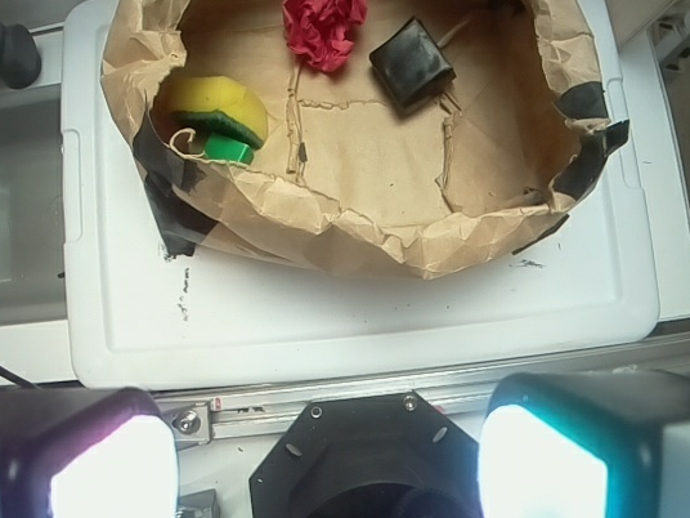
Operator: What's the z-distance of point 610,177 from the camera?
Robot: 12.4 inches
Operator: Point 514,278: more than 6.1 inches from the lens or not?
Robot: Yes
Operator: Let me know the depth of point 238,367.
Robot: 11.3 inches
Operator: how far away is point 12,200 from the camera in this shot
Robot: 11.8 inches
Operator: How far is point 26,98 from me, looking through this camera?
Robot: 12.1 inches
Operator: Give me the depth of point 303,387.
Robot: 11.4 inches
